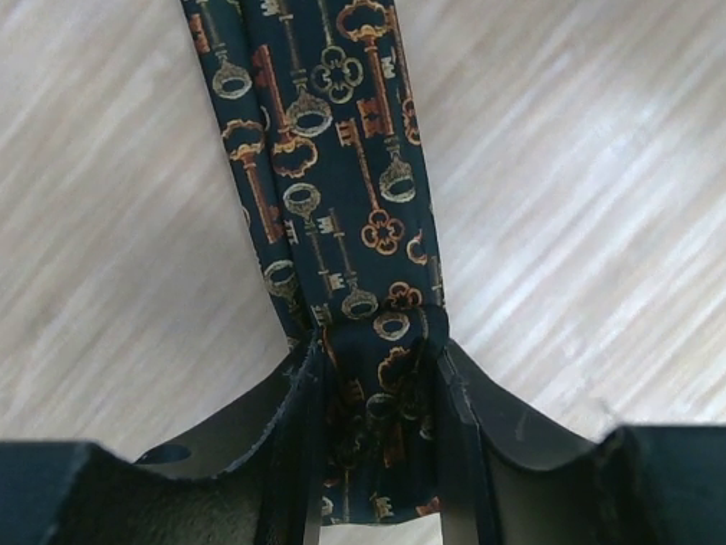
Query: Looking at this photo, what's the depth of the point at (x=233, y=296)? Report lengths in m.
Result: Looks like 0.15 m.
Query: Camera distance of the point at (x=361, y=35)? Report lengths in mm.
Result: 132 mm.
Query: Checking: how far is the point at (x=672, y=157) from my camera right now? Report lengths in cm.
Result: Maybe 15 cm.
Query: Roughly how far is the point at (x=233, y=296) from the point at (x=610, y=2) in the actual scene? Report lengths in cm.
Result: The distance is about 12 cm.
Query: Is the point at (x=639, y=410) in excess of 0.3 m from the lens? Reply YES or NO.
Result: NO
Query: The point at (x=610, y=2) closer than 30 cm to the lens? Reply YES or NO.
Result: YES
